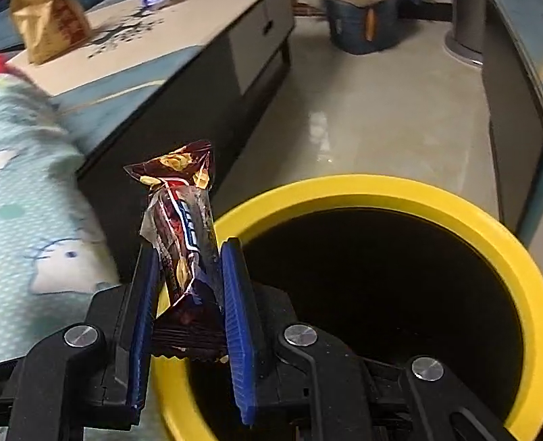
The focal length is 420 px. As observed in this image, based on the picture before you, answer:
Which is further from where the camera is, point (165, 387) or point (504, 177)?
point (504, 177)

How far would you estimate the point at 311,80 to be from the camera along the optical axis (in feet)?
4.863

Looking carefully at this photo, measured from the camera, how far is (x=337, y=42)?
1.626 m

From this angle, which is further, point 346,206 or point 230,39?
point 230,39

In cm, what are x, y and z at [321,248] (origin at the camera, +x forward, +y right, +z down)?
(35.5, 4.3, 2.4)

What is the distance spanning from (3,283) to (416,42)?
69.98 inches

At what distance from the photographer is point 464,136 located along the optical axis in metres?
1.156

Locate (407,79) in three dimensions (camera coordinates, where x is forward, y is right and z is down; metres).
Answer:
(1.413, 0.518, -0.491)

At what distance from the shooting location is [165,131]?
0.776 m

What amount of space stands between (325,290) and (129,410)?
33.0 centimetres

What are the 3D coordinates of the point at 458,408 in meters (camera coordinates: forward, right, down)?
(0.066, 0.036, 0.035)

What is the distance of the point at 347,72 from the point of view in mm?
1486

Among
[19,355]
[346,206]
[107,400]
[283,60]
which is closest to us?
[107,400]

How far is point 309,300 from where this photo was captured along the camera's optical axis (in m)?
0.385

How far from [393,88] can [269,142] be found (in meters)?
0.515

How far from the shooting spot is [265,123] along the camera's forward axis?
1320 mm

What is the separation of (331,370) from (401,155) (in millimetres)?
1139

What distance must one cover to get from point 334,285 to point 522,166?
50.2 cm

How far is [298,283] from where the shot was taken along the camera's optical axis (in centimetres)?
36.6

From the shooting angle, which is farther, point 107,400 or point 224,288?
point 224,288

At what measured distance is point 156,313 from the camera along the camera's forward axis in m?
0.095

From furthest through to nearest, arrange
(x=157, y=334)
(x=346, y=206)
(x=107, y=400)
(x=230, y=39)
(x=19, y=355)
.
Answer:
(x=230, y=39)
(x=346, y=206)
(x=19, y=355)
(x=157, y=334)
(x=107, y=400)

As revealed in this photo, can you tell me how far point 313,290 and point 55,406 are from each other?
1.095 ft
